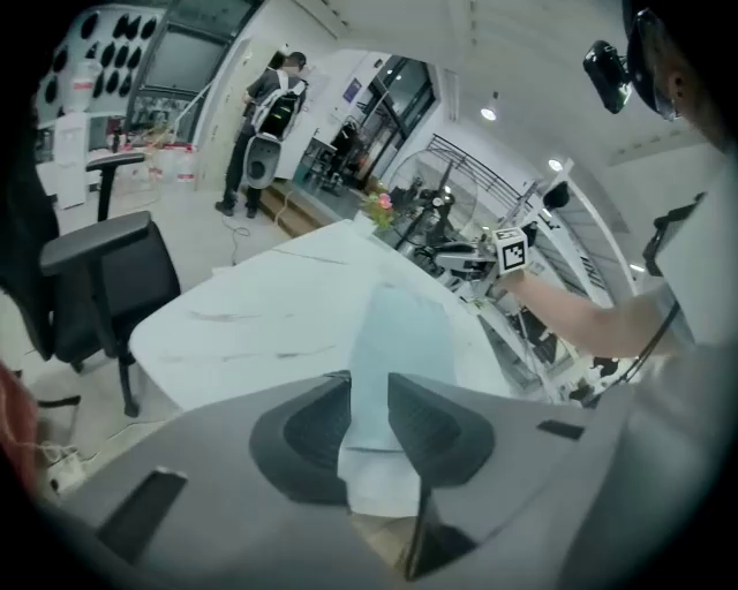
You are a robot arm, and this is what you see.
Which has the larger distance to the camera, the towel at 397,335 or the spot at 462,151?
The spot at 462,151, by depth.
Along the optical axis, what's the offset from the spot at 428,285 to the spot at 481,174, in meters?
The spot at 481,174 is 4.21 metres farther back.
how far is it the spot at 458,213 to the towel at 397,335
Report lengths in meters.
Looks like 1.41 metres.
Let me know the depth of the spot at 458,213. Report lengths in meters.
I'd estimate 1.29 metres.
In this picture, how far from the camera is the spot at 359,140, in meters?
The camera is 2.86 metres from the spot at 359,140.
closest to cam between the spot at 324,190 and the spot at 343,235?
The spot at 343,235 sits closer.
